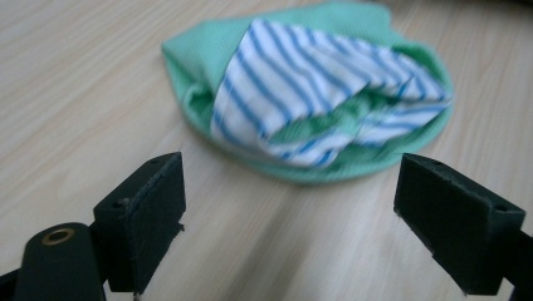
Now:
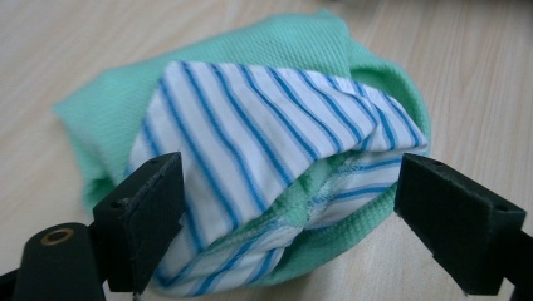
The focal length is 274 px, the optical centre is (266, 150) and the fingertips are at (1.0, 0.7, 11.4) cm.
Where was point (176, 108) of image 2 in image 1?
[261, 46]
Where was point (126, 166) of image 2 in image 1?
[222, 79]
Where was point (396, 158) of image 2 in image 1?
[424, 108]
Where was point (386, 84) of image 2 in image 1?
[418, 60]
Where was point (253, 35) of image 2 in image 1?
[317, 8]
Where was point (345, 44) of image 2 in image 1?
[386, 23]
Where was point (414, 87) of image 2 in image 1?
[441, 61]
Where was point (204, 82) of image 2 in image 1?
[281, 34]
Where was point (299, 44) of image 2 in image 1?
[352, 20]
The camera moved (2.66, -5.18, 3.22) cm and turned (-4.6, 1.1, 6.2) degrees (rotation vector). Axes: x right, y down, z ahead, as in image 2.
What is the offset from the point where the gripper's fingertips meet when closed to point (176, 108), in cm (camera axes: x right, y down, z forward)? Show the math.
In image 1: (261, 46)
Lens distortion: small
Without the rotation = (261, 46) rotated by (4.6, -1.1, -6.2) degrees = (243, 21)
Disparity in y = 21 − 108 = -87 px
Pixels from centre = 21 − 150 = -129 px
Depth = (focal length × move down − pixels from centre × move ahead) ÷ disparity = (274 × (-5.18) − (-129) × 3.22) ÷ (-87) = (-1419.32 − (-415.38)) ÷ (-87) = -1003.94 ÷ (-87) = 11.5 cm
Right of the camera = (x − centre x) × depth ÷ focal length = (176 − 266) × 11.5 ÷ 274 = -3.8 cm
Down from the camera = (y − centre y) × depth ÷ focal length = (108 − 150) × 11.5 ÷ 274 = -1.8 cm
Offset = (right, down, depth) − fingertips = (-3.8, -1.8, 11.5) − (1.0, 0.7, 11.4) = (-4.8, -2.5, 0.1) cm
Between the fingers? no
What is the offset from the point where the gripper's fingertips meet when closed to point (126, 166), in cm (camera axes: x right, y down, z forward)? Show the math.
In image 1: (222, 79)
Lens distortion: small
Without the rotation = (222, 79) rotated by (4.6, -1.1, -6.2) degrees = (207, 60)
Disparity in y = 60 − 166 = -106 px
Pixels from centre = 60 − 150 = -90 px
Depth = (focal length × move down − pixels from centre × move ahead) ÷ disparity = (274 × (-5.18) − (-90) × 3.22) ÷ (-106) = (-1419.32 − (-289.8)) ÷ (-106) = -1129.52 ÷ (-106) = 10.7 cm
Right of the camera = (x − centre x) × depth ÷ focal length = (126 − 266) × 10.7 ÷ 274 = -5.5 cm
Down from the camera = (y − centre y) × depth ÷ focal length = (166 − 150) × 10.7 ÷ 274 = 0.6 cm
Offset = (right, down, depth) − fingertips = (-5.5, 0.6, 10.7) − (1.0, 0.7, 11.4) = (-6.5, -0.1, -0.7) cm
Between the fingers? no
